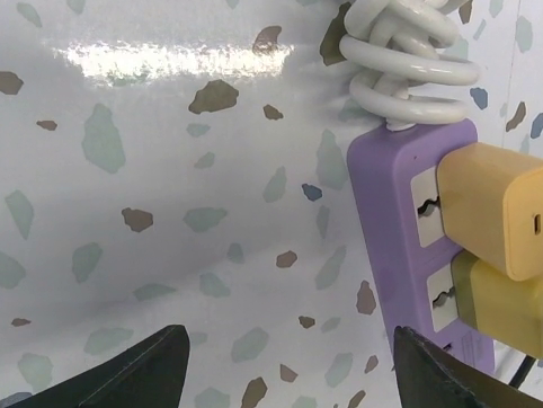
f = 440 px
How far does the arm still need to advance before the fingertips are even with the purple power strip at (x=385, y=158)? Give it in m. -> Roughly 0.066 metres
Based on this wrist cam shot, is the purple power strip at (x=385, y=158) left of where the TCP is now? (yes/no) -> No
